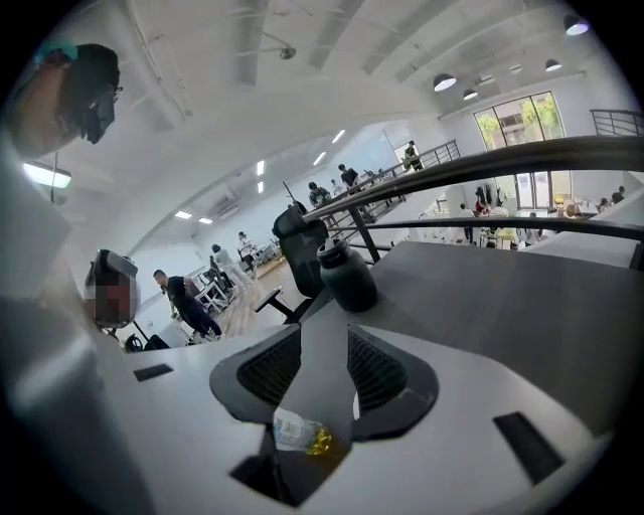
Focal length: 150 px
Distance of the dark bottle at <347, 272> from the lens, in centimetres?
37.4 centimetres.

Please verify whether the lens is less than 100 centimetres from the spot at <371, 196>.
Yes.

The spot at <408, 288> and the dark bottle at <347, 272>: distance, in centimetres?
18.1 centimetres.

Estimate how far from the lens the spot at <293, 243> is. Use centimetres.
105.9 centimetres.

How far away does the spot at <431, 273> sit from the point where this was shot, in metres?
0.377 metres.

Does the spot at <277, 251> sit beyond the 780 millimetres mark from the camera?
Yes.

